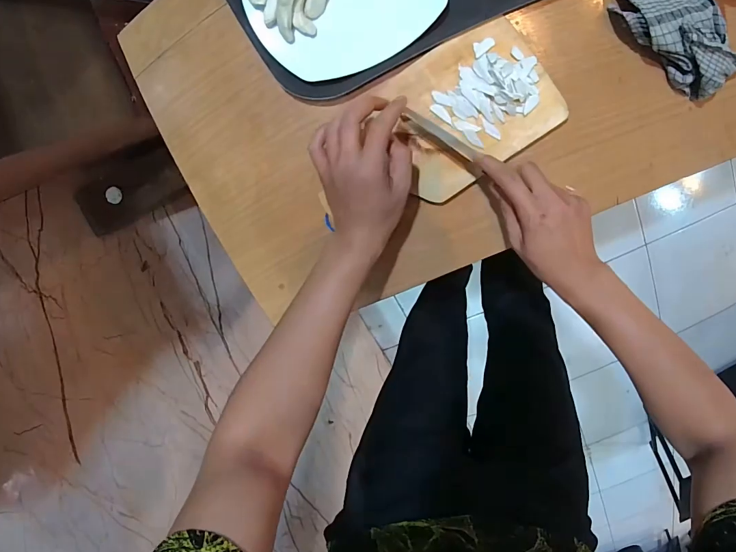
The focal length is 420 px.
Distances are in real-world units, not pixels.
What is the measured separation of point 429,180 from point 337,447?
65.8 cm

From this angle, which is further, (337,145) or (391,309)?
(391,309)

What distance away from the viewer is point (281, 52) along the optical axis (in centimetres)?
57.2

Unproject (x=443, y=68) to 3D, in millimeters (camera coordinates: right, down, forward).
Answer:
(77, -227, 414)

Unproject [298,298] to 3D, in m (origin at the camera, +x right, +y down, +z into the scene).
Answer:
(-0.071, 0.023, 0.422)

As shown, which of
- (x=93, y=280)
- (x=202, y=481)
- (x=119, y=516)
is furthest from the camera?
(x=93, y=280)

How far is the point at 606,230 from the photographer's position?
1068mm

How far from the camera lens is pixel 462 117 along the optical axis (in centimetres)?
43.5

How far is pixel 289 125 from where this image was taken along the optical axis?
479mm

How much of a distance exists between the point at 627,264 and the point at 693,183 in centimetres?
34.0

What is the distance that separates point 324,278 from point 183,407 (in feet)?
1.12

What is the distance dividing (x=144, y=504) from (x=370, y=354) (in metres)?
0.88

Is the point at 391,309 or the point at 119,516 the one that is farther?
the point at 391,309

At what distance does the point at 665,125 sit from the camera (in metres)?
0.40

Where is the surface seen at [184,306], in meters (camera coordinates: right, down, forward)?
(-0.312, 0.049, 0.663)

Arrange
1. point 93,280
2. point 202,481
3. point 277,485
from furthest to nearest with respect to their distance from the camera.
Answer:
point 93,280
point 277,485
point 202,481

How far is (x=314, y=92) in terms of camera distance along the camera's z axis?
0.45 meters

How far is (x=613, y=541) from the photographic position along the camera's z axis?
159.5cm

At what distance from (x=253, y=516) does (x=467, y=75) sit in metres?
0.47

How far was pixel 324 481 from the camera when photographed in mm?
794

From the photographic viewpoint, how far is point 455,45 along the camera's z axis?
0.40 meters

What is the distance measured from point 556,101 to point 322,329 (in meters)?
0.35

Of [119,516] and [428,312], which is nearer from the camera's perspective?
[119,516]
